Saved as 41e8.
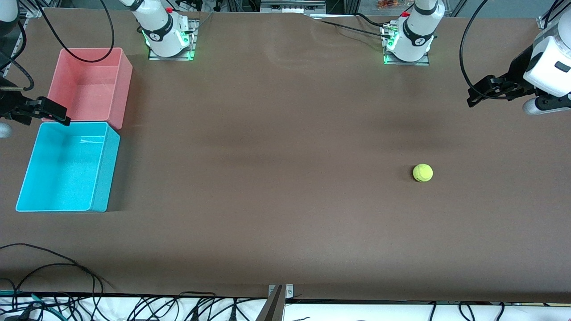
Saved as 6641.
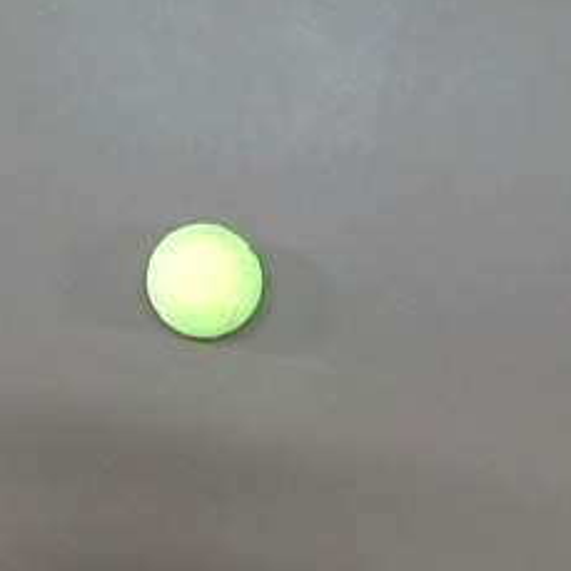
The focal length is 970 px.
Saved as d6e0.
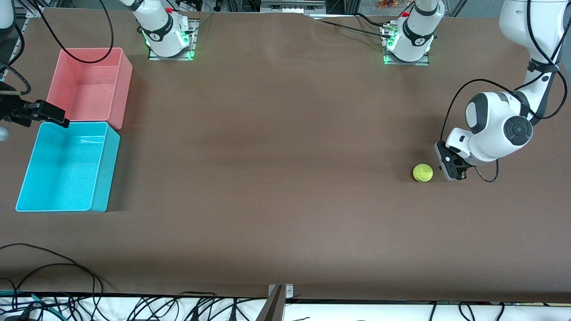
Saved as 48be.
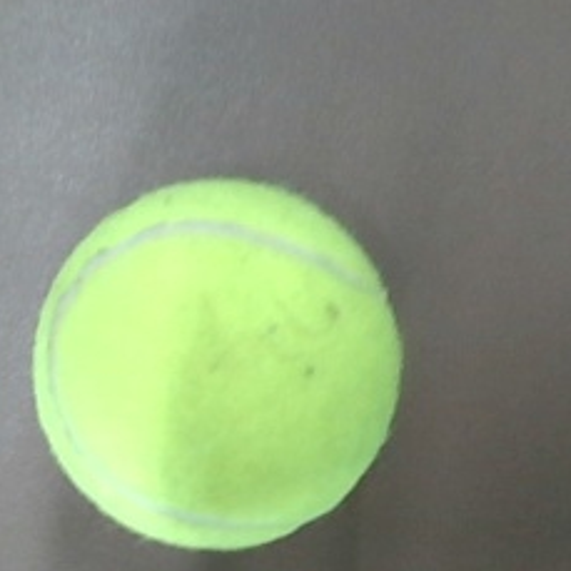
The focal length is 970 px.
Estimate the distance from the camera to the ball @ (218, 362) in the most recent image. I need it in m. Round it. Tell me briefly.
0.16 m from the camera.
